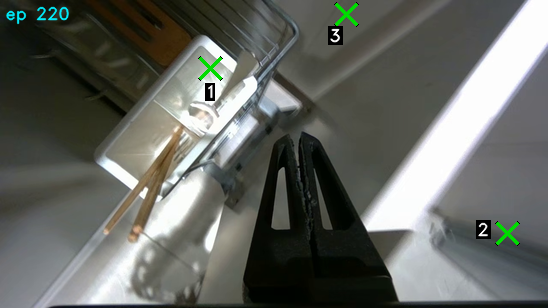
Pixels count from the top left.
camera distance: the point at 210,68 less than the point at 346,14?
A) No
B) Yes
B
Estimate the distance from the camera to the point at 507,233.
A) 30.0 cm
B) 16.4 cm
A
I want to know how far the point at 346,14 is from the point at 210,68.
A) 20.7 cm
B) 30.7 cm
A
